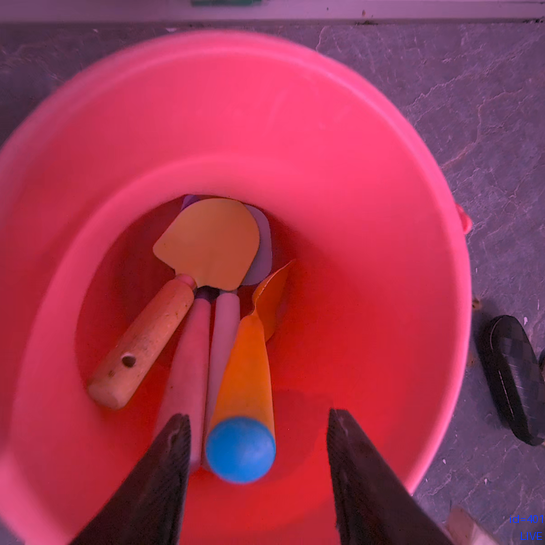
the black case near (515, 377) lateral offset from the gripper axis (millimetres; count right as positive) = 304
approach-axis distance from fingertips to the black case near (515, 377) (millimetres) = 201
